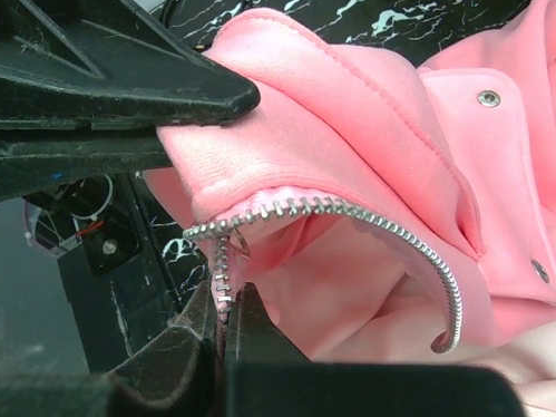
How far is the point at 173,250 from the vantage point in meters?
0.54

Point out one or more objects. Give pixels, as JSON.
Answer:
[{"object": "silver metal teeth", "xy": [360, 213]}, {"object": "shiny round snap", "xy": [489, 98]}]

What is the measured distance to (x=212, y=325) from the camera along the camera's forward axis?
0.10 meters

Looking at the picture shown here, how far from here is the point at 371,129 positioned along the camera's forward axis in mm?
145

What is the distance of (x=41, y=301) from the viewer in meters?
0.57

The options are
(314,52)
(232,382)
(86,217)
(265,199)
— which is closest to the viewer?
(232,382)

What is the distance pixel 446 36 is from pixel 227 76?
0.49m

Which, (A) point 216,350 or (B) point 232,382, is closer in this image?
(B) point 232,382

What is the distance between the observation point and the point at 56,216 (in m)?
0.61

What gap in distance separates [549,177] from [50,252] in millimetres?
547

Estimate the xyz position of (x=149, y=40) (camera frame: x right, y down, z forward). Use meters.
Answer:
(-0.034, -0.044, 0.129)

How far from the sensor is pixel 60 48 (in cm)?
11.8

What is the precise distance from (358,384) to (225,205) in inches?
2.61

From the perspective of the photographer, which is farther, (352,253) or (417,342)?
(352,253)

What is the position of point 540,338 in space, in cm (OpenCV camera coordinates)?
(19.3, 9.6, 35.8)

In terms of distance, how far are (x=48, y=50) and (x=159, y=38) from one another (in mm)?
28

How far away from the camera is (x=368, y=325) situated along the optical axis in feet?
1.38

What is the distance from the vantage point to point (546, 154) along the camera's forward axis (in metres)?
0.37
